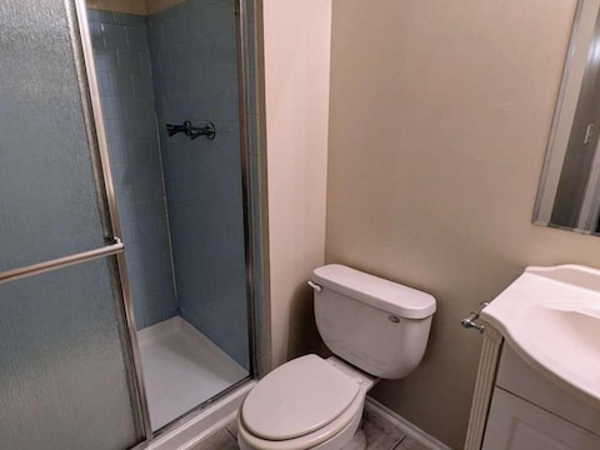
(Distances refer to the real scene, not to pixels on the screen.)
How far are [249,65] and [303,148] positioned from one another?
1.18 feet

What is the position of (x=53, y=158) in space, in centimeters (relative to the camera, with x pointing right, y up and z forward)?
(-66, 18, 94)

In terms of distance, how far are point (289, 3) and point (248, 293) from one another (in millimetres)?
1132

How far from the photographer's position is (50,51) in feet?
2.91

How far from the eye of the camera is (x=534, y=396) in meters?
0.85

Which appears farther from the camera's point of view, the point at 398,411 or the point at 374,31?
the point at 398,411

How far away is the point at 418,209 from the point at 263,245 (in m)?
0.60

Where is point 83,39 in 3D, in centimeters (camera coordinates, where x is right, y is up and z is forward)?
(-58, 49, 93)

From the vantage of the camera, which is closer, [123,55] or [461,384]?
[461,384]

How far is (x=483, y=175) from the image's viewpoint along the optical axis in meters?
1.15

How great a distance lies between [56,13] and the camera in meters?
0.88

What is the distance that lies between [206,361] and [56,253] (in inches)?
46.2

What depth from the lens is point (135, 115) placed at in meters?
1.90

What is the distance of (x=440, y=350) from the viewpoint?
138 centimetres

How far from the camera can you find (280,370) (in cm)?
132

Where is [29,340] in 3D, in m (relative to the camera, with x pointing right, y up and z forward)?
(-0.77, -0.33, 1.00)

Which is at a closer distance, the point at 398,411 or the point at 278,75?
the point at 278,75

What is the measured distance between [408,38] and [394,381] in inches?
52.2

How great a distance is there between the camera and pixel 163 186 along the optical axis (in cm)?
208

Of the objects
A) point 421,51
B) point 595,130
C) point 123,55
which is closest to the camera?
point 595,130

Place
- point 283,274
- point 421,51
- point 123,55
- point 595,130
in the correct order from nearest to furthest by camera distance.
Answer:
1. point 595,130
2. point 421,51
3. point 283,274
4. point 123,55

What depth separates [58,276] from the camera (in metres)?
1.02

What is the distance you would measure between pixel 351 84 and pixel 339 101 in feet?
0.27
